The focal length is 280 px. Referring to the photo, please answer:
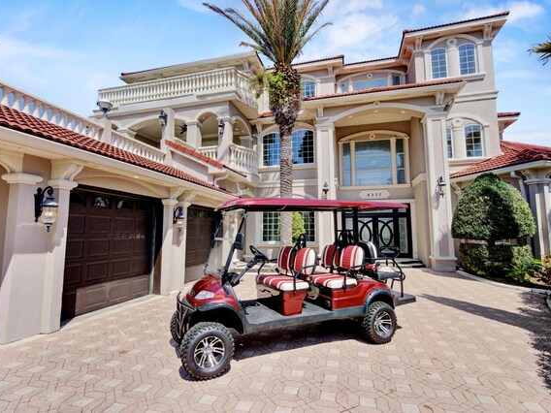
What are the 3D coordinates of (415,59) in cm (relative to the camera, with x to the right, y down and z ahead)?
(767, -805, 1522)

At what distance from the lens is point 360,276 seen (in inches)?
210

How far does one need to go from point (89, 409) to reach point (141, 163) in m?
4.77

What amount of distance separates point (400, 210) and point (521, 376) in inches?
467

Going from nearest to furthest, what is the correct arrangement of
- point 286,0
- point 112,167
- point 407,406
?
point 407,406
point 112,167
point 286,0

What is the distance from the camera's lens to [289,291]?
4.32 meters

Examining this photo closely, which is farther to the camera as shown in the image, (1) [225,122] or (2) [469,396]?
(1) [225,122]

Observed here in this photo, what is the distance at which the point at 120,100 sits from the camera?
14.4 metres

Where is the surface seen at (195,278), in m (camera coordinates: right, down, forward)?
(-2.93, 2.64, 10.09)

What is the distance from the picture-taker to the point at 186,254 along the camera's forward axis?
9422 millimetres

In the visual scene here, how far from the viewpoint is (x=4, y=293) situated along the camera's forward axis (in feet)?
14.5

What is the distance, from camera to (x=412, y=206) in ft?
47.4

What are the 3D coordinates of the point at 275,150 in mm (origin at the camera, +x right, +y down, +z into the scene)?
(-29, -3106, 15375)

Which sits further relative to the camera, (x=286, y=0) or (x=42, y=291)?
(x=286, y=0)

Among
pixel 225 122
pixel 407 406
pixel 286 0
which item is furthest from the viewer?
pixel 225 122

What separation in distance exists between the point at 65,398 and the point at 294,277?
3164 mm

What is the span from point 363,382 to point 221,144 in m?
11.3

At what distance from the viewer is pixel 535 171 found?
1076 cm

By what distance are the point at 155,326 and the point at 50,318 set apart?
1762mm

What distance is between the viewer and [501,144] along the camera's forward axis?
51.9ft

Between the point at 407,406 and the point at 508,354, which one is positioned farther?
the point at 508,354

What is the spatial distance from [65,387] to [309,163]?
13.2m

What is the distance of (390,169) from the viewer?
15.0 meters
